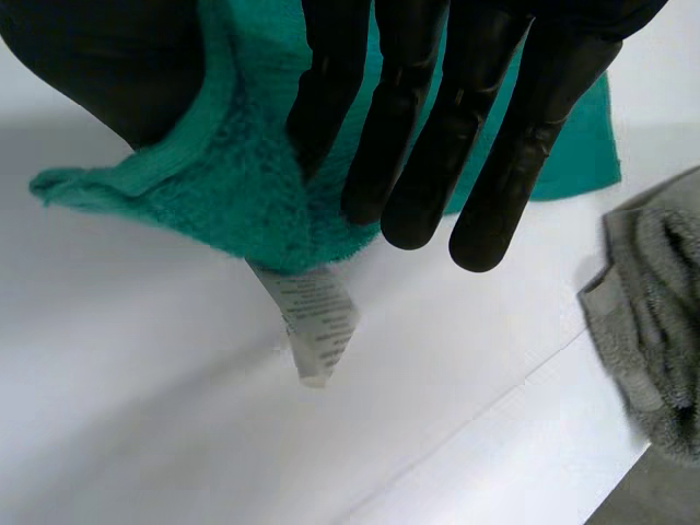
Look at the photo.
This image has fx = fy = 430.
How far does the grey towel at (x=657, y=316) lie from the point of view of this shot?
Approximately 29.8 centimeters.
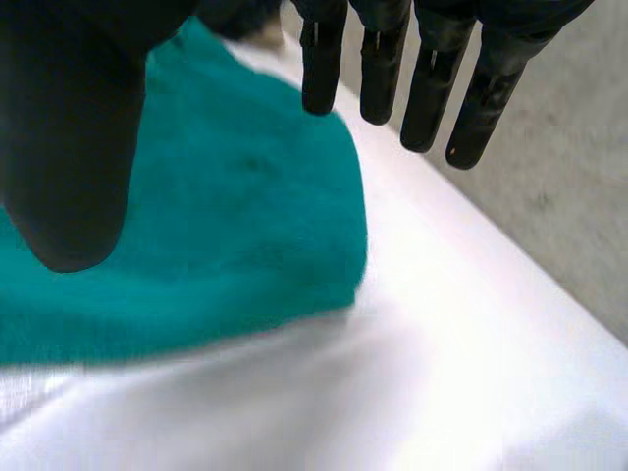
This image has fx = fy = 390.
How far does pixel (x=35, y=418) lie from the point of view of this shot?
Approximately 15.2 centimeters.
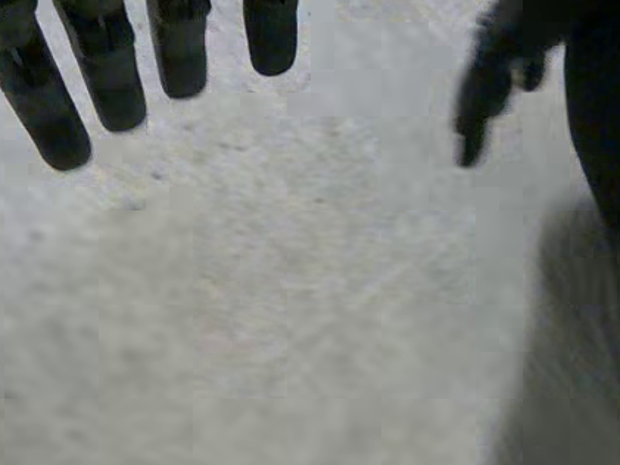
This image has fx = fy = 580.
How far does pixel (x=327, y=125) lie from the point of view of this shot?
Approximately 99.0 centimeters.
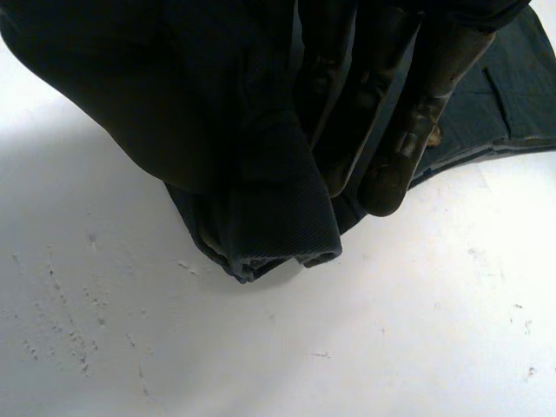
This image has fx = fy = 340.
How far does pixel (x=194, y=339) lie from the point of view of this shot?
Approximately 11.7 centimeters.
